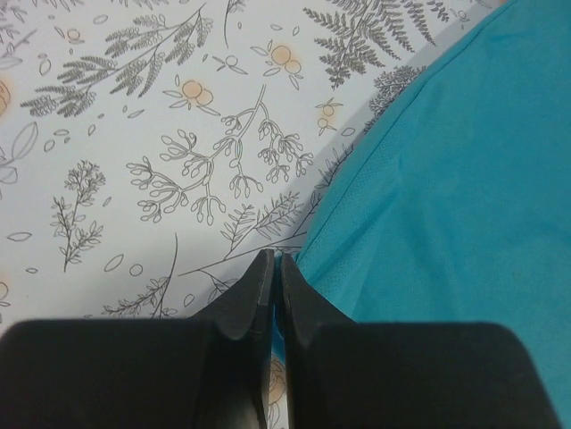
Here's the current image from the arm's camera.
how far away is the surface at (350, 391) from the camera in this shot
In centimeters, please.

3.0 cm

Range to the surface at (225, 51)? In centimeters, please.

20.2 cm

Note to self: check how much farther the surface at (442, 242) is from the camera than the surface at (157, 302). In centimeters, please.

3.1 cm

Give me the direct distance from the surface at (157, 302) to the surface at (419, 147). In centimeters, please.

17.5 cm

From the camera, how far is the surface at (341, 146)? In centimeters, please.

20.9 cm

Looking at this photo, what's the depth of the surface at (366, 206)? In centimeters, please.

19.5 cm

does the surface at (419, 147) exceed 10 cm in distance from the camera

Yes

